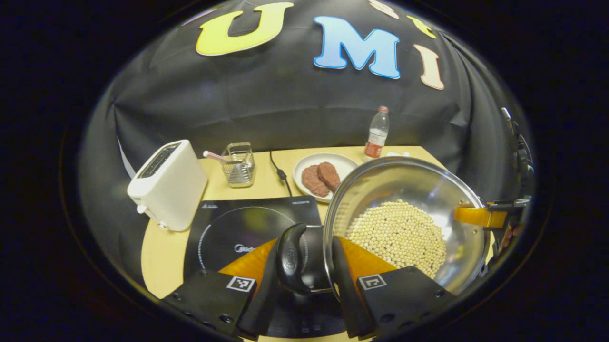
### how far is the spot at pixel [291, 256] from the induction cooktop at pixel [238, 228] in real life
~0.198 meters

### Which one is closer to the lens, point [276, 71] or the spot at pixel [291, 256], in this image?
the spot at pixel [291, 256]

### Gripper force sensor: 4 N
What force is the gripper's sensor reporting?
4 N

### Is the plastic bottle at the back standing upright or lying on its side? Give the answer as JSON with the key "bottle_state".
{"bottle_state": "upright"}

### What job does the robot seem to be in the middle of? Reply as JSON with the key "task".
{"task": "moving a metal pan by its handle near the cooktop"}

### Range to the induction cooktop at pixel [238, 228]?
~0.261 meters

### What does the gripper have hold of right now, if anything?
It is holding the black handle of a shiny metal pan.

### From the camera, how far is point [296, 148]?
~0.600 meters

